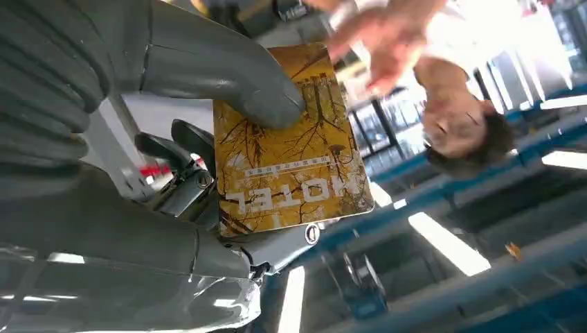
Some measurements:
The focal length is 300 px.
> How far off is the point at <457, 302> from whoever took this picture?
2.15 m
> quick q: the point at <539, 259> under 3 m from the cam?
yes
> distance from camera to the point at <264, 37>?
2.97 m
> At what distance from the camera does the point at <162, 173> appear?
1.79 m
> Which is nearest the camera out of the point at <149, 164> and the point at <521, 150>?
the point at <149, 164>
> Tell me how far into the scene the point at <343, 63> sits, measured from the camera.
2.50 m
